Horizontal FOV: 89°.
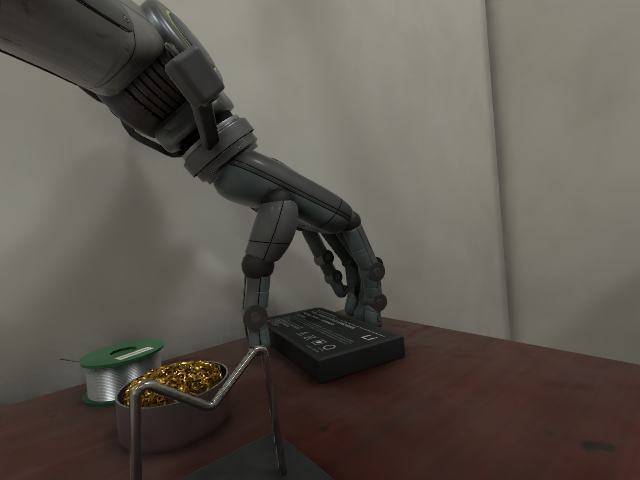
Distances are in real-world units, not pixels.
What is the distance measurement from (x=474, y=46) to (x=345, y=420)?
0.87m

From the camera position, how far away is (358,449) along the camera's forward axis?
154 mm

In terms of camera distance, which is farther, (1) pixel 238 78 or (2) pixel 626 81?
(2) pixel 626 81

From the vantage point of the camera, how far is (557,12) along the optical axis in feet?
2.28

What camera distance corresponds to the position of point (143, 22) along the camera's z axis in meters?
0.20

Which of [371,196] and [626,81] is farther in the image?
[626,81]

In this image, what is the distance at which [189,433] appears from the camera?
0.17 metres

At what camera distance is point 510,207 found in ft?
2.61

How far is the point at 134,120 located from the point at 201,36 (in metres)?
0.18

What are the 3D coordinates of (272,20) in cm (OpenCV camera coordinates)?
(-6.0, -27.9, 41.7)

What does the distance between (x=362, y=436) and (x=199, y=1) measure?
17.20 inches

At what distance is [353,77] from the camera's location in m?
0.51

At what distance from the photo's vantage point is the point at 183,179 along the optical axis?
1.118 feet

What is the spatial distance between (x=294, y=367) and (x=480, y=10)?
0.93 metres

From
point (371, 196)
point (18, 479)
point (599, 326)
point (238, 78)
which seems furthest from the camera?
point (599, 326)

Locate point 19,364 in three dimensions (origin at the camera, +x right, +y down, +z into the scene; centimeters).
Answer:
(-23.6, 9.8, 25.7)

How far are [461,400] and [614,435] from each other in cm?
6.6

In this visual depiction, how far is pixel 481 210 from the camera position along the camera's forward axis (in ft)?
2.46

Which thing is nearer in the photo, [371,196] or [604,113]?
[371,196]

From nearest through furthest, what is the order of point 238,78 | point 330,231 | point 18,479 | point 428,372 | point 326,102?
1. point 18,479
2. point 428,372
3. point 330,231
4. point 238,78
5. point 326,102

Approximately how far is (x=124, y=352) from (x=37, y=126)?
19.9 centimetres

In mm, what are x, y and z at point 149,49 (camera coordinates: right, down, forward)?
(-105, -117, 202)

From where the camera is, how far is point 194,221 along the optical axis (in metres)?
0.35
